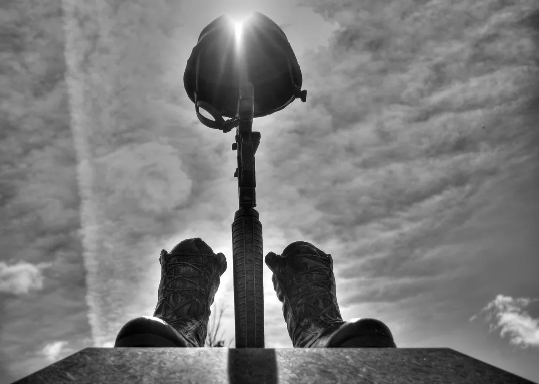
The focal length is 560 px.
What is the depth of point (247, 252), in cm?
90.1
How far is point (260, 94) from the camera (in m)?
1.101
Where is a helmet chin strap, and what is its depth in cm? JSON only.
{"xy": [215, 115], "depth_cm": 102.8}
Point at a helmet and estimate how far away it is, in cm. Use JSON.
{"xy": [257, 65], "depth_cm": 104.2}
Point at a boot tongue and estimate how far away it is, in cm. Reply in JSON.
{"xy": [193, 247], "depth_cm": 111.0}
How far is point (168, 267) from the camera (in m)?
1.082
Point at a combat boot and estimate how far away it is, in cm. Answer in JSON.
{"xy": [319, 302], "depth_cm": 107.2}
